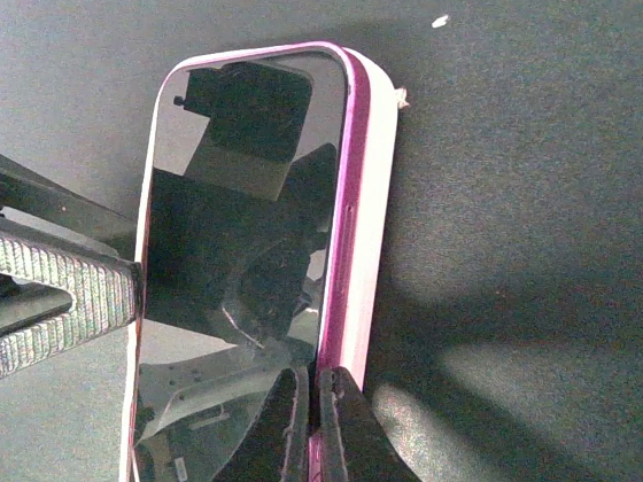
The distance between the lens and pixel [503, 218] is 9 cm.
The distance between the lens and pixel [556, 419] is 9 cm.
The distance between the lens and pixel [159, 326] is 13 cm.
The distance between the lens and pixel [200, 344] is 12 cm.
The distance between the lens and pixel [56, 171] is 19 cm.
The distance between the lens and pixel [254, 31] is 13 cm.
